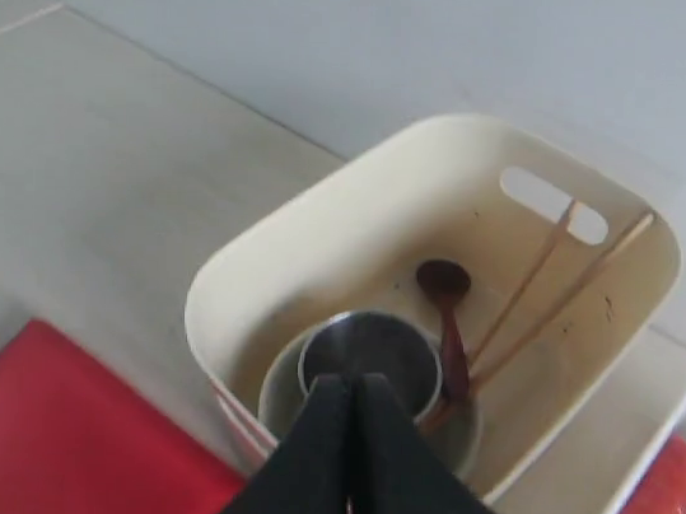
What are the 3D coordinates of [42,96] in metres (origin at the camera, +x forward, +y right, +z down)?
(0.629, -0.298, -0.160)

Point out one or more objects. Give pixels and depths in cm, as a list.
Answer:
- steel cup (371,354): 40.6 cm
- white bowl (276,396): 36.6 cm
- chopsticks (560,308): 43.9 cm
- dark wooden spoon (452,323): 45.5 cm

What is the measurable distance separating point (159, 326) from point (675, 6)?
380 millimetres

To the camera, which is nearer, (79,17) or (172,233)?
(172,233)

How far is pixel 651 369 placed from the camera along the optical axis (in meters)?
0.448

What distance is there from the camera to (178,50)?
0.648 meters

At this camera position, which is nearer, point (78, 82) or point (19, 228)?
point (19, 228)

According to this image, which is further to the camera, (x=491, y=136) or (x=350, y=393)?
(x=491, y=136)

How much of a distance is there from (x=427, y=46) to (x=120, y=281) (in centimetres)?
28.9

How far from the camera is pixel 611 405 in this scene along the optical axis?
1.407 feet

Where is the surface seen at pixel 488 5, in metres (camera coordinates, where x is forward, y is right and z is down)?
(0.399, 0.092, -0.160)

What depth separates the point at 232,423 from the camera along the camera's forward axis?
33.6 cm

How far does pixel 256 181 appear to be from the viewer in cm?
56.1

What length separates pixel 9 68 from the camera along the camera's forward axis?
0.655 m

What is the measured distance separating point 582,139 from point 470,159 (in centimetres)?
7.3

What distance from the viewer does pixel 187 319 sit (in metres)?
0.294

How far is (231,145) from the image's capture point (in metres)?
0.589

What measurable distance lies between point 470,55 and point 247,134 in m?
0.248
